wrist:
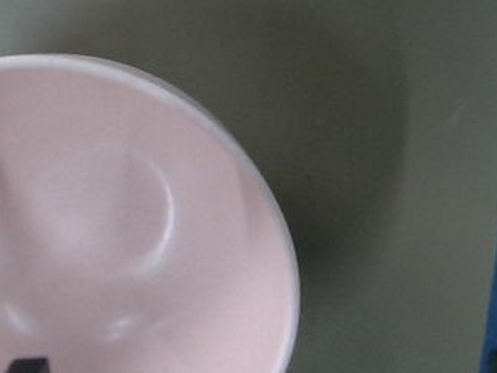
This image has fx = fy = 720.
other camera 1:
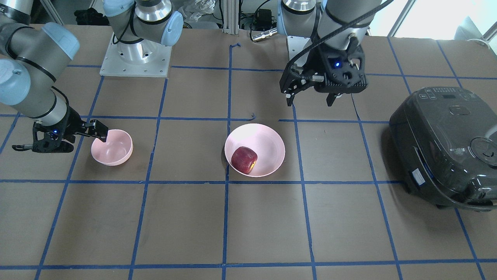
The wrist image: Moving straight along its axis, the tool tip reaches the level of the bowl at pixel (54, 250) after 6.5 centimetres.
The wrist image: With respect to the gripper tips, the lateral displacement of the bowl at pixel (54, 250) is 6.2 centimetres to the left.
